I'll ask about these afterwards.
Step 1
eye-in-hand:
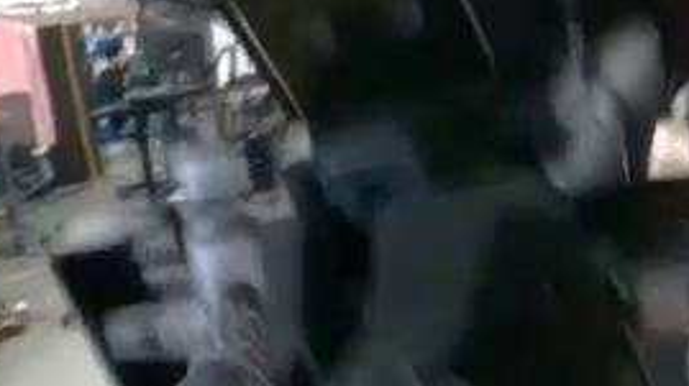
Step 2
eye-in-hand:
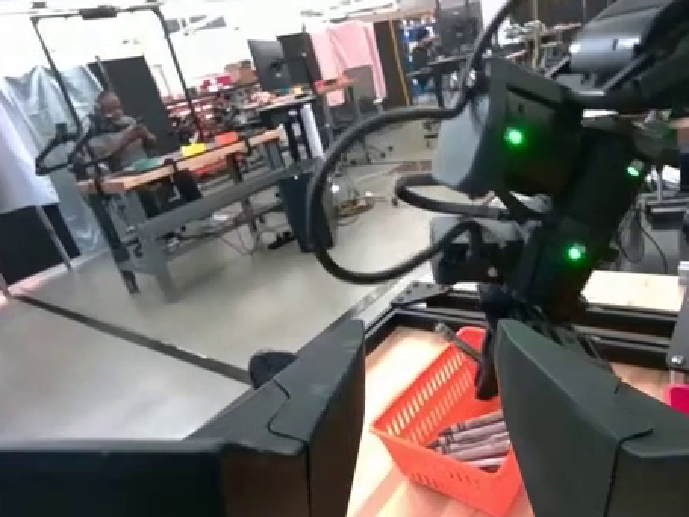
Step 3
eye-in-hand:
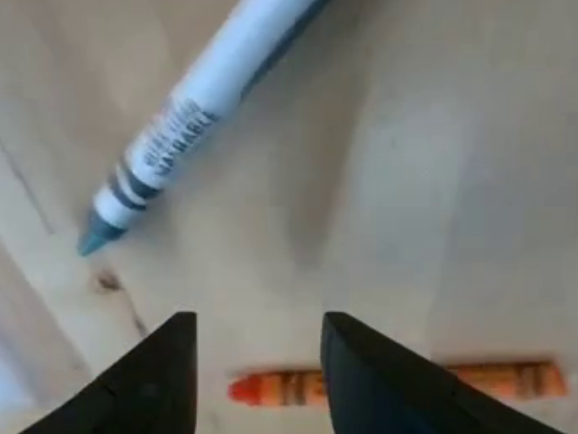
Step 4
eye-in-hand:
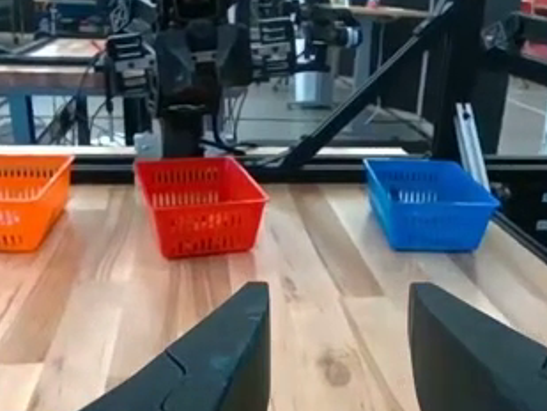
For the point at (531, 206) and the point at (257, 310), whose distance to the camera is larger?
the point at (531, 206)

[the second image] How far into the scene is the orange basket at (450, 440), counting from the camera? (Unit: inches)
approx. 15.7 in

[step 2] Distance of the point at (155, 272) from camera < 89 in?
no

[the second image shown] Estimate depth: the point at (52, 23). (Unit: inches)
approx. 159.9 in

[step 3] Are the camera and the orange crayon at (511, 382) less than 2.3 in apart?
no

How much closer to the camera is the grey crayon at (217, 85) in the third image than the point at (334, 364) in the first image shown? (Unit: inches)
2.7 in

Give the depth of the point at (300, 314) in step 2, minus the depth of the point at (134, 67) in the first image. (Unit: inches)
-124.4 in

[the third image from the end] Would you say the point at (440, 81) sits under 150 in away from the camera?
no

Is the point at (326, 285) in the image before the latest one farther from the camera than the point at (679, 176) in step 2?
no

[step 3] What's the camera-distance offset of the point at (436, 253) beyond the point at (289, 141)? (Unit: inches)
approx. 0.9 in

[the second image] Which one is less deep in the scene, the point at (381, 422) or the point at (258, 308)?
the point at (381, 422)

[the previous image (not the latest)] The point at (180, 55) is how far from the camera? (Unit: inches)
approx. 2.9 in

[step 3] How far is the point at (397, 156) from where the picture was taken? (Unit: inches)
approx. 3.6 in

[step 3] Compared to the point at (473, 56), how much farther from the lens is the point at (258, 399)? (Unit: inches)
approx. 2.6 in

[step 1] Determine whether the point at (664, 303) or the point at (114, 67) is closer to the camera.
the point at (664, 303)

